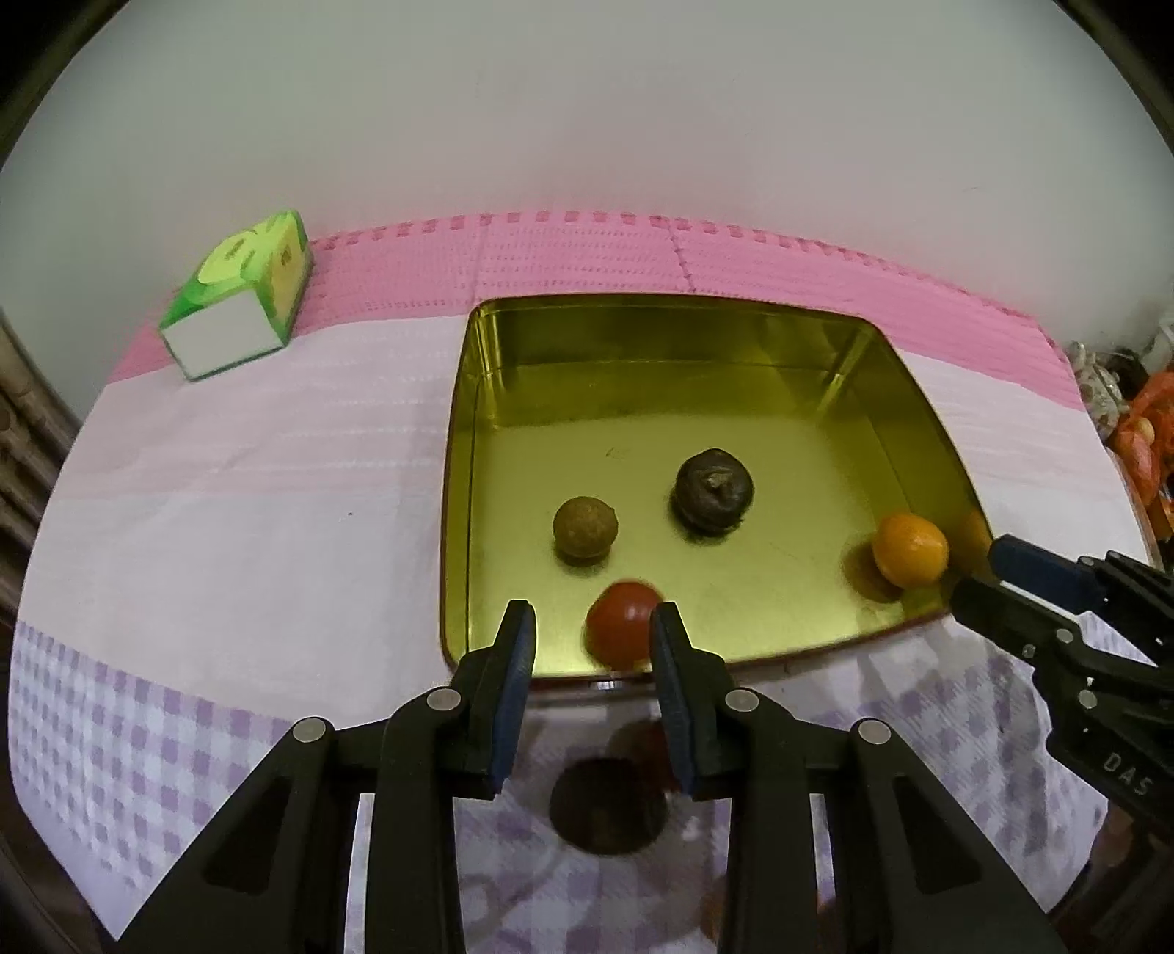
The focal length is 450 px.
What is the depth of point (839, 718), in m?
0.155
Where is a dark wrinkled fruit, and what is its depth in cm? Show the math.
Location: (713, 489)
Edges: (677, 474), (743, 515)
Apparent size = sqrt((743 - 677)^2 + (515 - 474)^2) = 78 px
Actual size ≈ 3.4 cm
Depth = focal length * actual size / apparent size = 450 * 3.4 / 78 = 19.6 cm
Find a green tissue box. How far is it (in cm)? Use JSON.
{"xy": [239, 312], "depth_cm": 22.0}
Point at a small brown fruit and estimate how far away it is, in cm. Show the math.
Location: (585, 528)
Edges: (553, 532), (618, 532)
Apparent size = 618 - 553 = 65 px
Actual size ≈ 2.6 cm
Depth = focal length * actual size / apparent size = 450 * 2.6 / 65 = 18.0 cm
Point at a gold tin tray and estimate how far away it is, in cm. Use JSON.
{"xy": [456, 470], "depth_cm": 16.0}
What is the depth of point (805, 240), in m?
0.366
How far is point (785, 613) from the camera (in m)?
0.180
